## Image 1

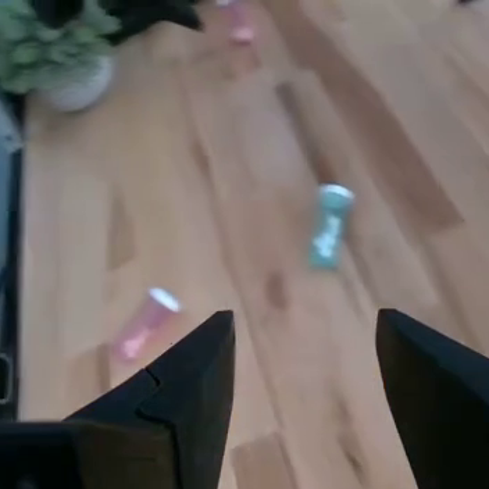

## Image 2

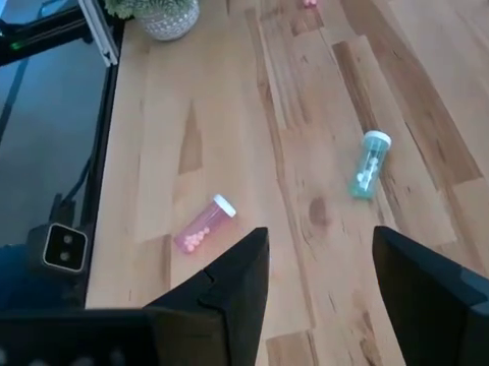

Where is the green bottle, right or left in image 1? right
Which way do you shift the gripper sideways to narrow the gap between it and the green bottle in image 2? right
